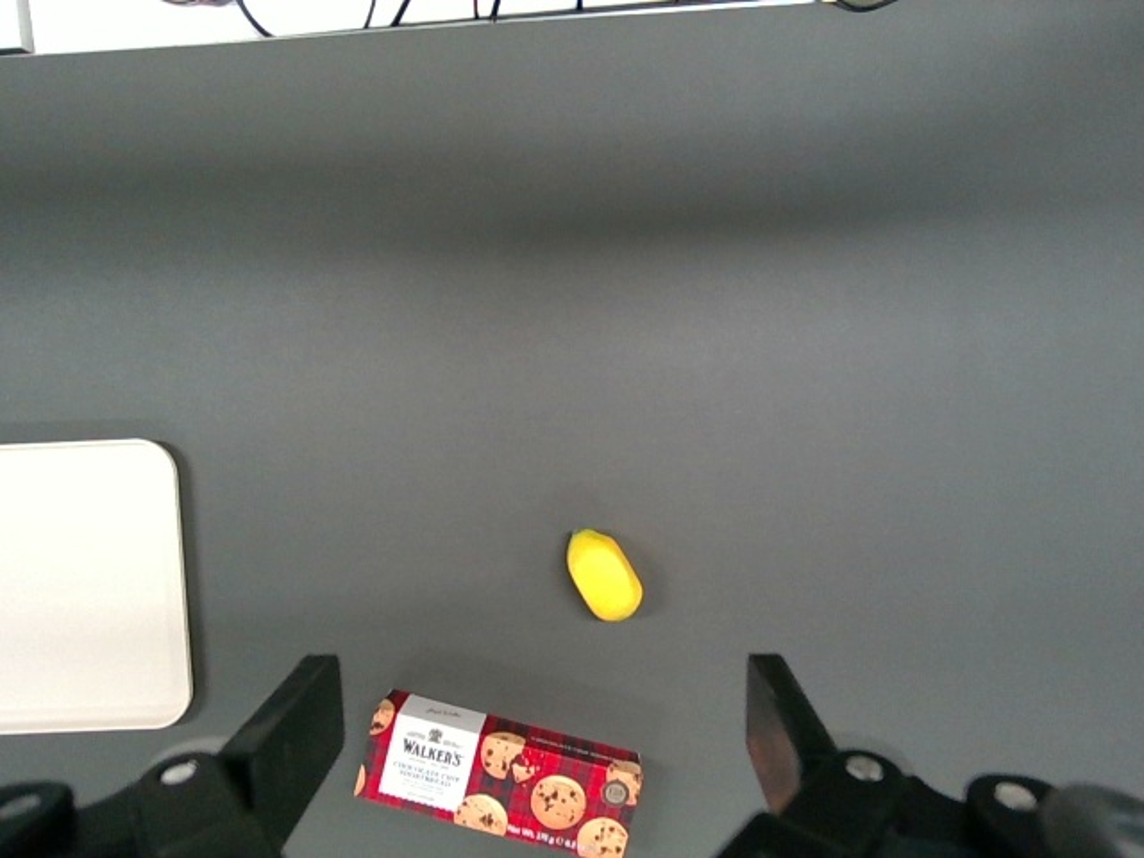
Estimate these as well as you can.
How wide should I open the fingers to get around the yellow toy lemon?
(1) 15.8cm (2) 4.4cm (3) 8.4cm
(2) 4.4cm
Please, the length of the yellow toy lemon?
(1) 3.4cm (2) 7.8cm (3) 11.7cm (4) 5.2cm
(2) 7.8cm
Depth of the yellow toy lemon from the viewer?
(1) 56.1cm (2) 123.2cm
(1) 56.1cm
